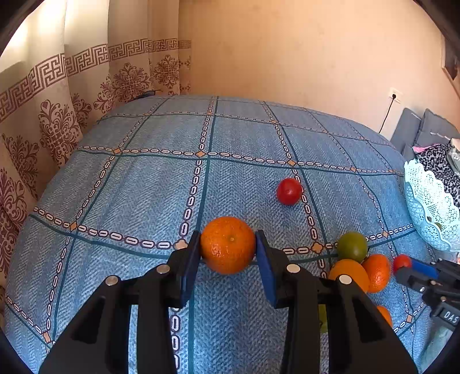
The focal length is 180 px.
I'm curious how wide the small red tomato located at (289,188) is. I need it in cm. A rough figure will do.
3 cm.
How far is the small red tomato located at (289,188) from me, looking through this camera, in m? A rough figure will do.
0.18 m.
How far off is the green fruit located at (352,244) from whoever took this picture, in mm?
128 mm.
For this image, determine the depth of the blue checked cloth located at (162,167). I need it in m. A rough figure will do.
0.20 m.
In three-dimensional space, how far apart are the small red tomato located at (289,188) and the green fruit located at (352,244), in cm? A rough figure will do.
9 cm.
